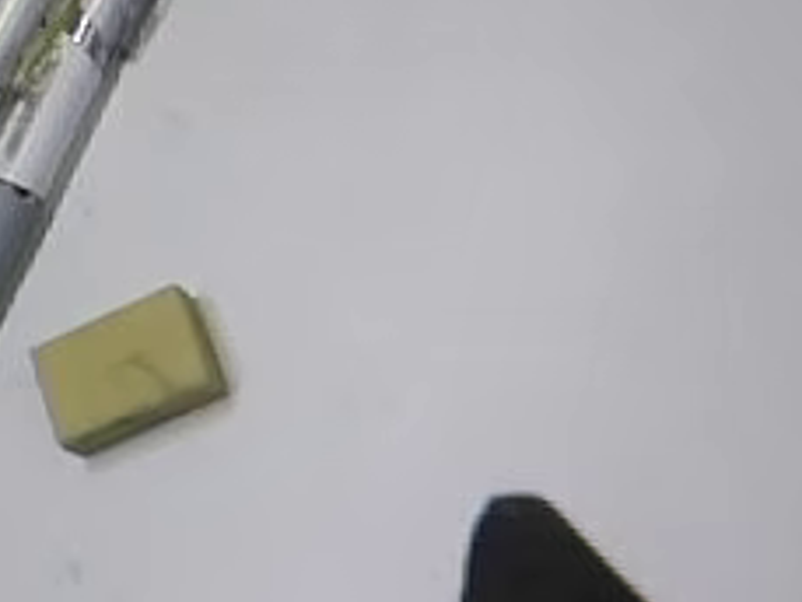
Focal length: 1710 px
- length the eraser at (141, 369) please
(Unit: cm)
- 3 cm.
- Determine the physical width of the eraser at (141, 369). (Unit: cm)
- 2 cm.
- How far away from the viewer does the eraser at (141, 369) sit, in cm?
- 31 cm.
